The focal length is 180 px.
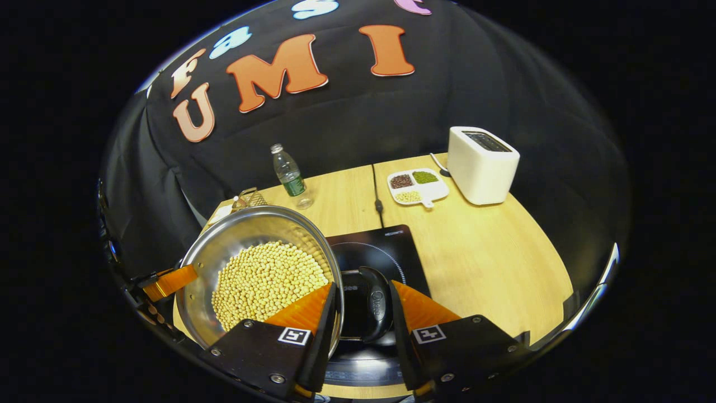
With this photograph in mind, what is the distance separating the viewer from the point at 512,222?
306mm

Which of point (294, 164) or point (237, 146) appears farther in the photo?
point (237, 146)

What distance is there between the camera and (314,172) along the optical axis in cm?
75.0

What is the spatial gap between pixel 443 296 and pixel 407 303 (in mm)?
209

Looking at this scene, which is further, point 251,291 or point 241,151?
point 241,151

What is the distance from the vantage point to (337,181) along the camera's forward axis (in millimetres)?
621

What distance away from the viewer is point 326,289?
0.407 ft

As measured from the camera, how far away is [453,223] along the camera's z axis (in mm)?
360

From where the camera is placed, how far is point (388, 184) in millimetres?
511

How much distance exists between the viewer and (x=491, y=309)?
0.620ft

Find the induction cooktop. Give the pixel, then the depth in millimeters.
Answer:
(391, 249), 301 millimeters

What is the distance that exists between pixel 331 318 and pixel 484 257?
32.0 centimetres

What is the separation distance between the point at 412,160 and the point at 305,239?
0.546 meters

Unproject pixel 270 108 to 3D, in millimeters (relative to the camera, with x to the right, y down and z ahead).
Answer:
(-334, -411, 519)

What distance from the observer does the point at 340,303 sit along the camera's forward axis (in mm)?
112

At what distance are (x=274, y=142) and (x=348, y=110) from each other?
32.3 cm

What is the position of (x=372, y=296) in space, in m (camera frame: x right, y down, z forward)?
(0.009, 0.074, 0.112)

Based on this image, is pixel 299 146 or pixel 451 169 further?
pixel 299 146
